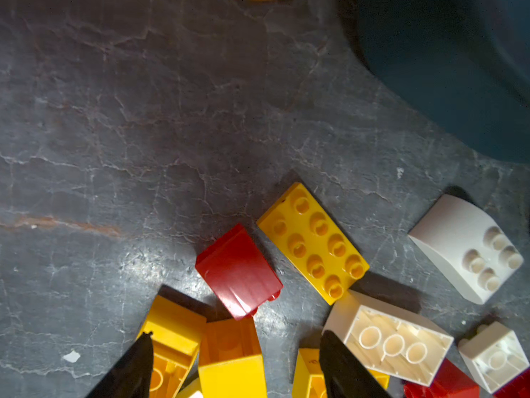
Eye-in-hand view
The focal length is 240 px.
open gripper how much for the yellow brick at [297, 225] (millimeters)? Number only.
31
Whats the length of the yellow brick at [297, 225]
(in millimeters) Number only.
64
